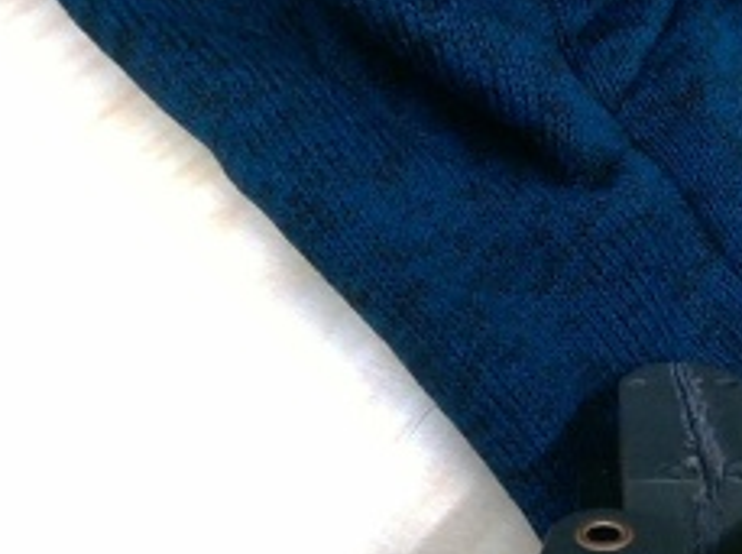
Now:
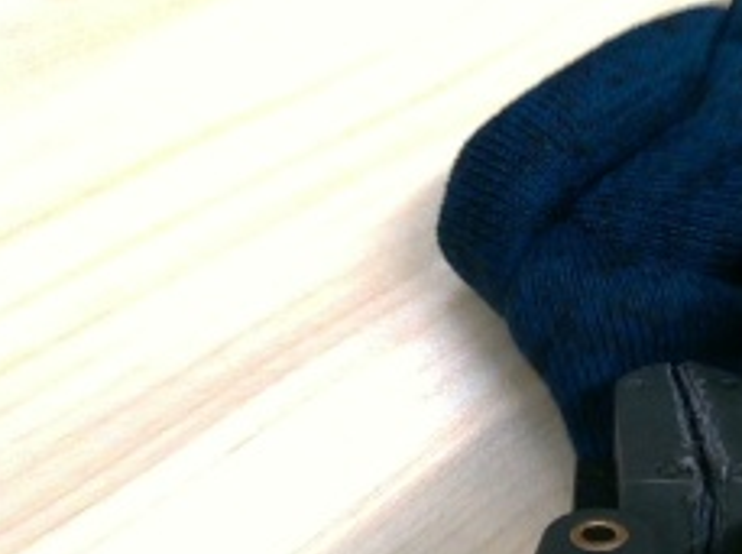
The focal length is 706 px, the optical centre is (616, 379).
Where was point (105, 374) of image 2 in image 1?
out of view
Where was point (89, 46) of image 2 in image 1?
out of view
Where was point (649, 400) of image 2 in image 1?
on the gripper
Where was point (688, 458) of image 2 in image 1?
on the gripper
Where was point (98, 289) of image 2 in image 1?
out of view
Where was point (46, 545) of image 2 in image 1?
out of view
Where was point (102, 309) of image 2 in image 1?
out of view
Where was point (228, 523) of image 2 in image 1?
out of view
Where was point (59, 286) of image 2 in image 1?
out of view
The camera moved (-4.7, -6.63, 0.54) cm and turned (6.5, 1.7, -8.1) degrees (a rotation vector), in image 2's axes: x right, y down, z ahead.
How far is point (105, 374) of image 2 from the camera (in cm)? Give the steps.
Same point in image 1: out of view, so can't triangulate
Depth: about 12.4 cm
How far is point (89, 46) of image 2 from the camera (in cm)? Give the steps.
Same point in image 1: out of view, so can't triangulate
Depth: about 14.7 cm
